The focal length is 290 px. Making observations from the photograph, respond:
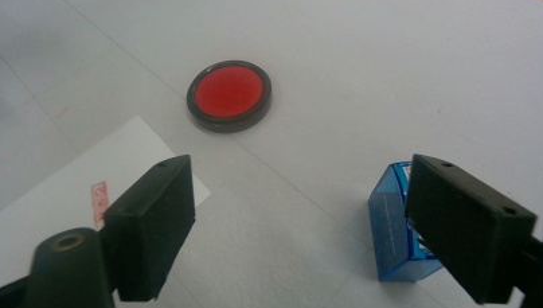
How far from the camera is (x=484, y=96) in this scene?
0.730 ft

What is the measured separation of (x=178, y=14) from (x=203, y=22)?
3.7cm

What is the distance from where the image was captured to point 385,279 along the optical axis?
15.9cm

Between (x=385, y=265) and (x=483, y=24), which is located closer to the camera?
(x=385, y=265)

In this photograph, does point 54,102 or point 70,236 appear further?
point 54,102

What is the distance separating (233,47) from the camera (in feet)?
0.925

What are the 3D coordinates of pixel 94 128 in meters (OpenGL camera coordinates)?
(-0.149, 0.022, -0.247)

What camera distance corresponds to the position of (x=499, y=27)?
0.260 metres

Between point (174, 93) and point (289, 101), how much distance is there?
0.103 metres

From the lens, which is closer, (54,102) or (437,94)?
(437,94)

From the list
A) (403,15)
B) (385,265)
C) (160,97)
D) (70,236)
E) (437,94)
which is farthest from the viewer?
(403,15)

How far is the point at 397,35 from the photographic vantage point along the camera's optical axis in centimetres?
26.7

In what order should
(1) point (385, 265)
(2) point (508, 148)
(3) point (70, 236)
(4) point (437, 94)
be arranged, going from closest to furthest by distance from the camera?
(3) point (70, 236)
(1) point (385, 265)
(2) point (508, 148)
(4) point (437, 94)

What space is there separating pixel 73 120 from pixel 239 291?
0.679ft

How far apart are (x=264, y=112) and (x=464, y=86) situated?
16.0 cm

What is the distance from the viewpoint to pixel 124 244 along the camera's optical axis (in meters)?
0.065

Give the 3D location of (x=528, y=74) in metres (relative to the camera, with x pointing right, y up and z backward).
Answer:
(0.204, 0.063, -0.229)

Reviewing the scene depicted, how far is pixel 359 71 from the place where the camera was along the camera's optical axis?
24.9 cm

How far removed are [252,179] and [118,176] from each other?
0.102 meters

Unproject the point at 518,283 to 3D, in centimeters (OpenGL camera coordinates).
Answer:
(5.6, -2.9, -6.5)

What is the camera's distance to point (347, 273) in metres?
0.168

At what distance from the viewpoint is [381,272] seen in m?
0.160

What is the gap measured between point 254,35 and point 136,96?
126 mm
